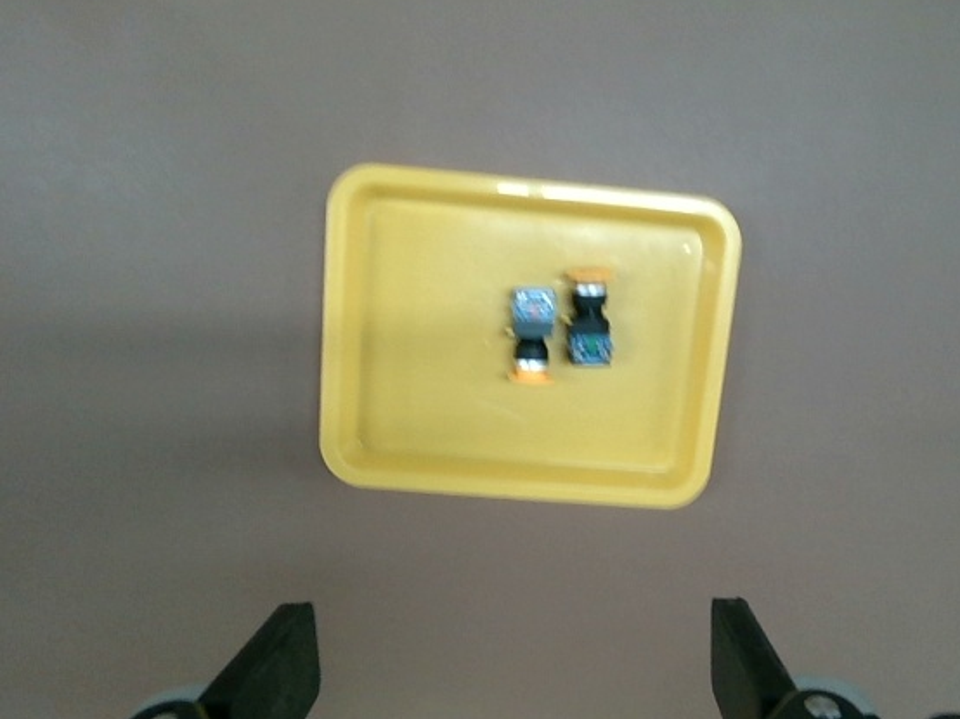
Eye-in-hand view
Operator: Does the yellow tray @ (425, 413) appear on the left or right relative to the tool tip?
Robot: left
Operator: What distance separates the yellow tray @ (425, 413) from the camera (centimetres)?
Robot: about 59.2 centimetres
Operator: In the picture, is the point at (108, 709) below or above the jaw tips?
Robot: below
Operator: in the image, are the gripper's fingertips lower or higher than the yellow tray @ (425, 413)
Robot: lower
